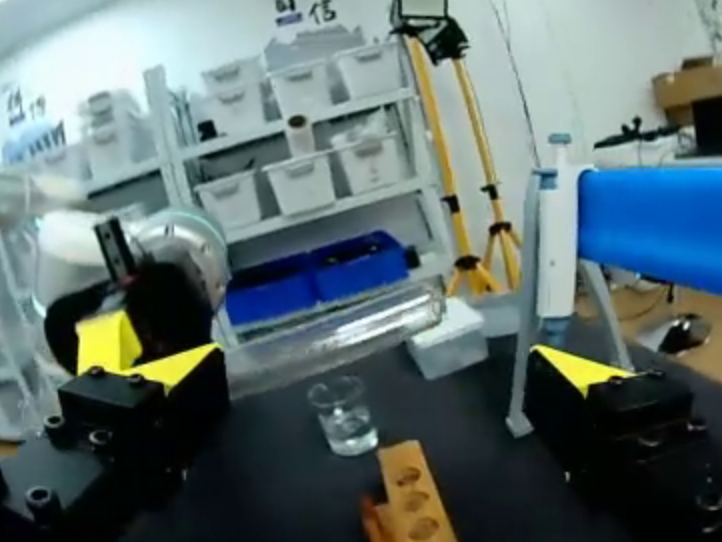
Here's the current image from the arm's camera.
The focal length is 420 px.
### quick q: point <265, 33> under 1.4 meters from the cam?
no

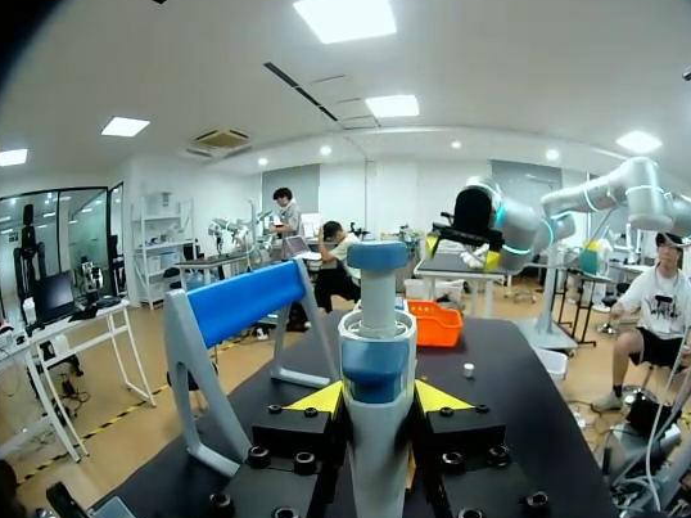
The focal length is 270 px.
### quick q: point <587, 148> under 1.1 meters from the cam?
no

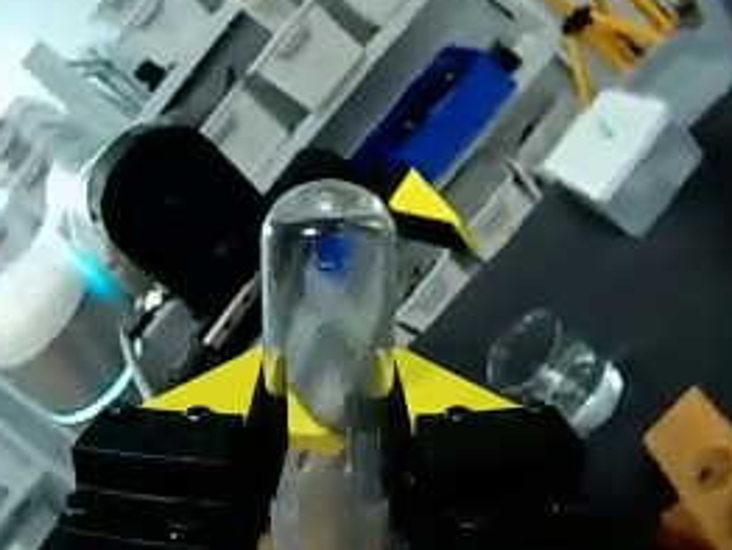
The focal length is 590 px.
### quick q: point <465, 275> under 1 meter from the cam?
no

